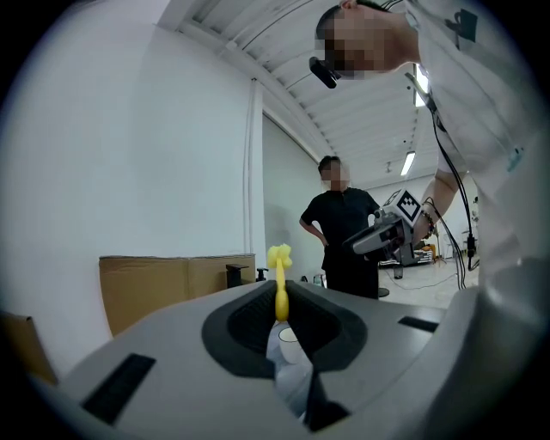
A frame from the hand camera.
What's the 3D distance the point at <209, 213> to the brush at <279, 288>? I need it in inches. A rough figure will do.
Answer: 21 in.
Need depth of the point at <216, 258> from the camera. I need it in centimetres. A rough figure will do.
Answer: 49 cm.
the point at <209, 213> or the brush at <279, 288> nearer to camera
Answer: The brush at <279, 288>.
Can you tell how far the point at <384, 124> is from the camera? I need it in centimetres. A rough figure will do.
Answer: 164 cm.
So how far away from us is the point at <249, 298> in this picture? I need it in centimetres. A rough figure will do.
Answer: 7 cm.
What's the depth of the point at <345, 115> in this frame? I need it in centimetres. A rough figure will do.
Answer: 166 cm.
